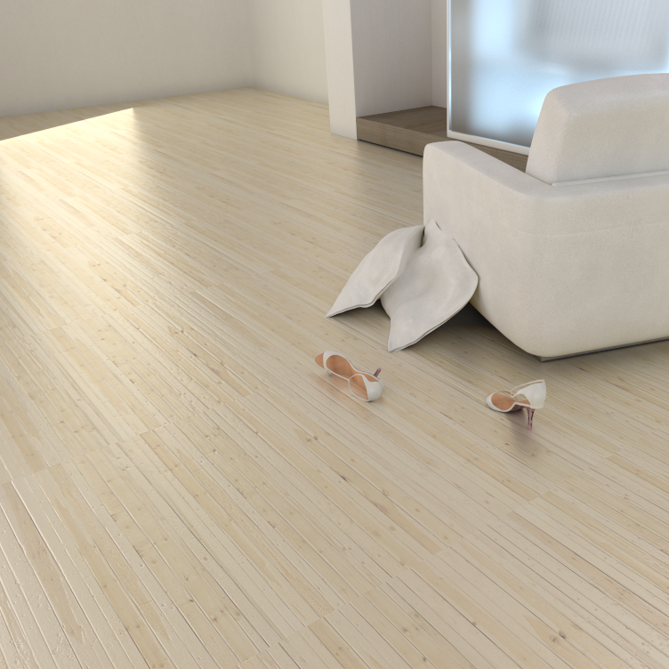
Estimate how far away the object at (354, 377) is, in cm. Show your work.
Edge pixels: (314, 359), (383, 388)
Actual span ≈ 23.2 cm
Apparent span = sqrt((383 - 314)^2 + (388 - 359)^2) = 75 px
Focal length ≈ 790 px
Depth = focal length * actual span / apparent span = 790 * 23.2 / 75 = 244.4 cm
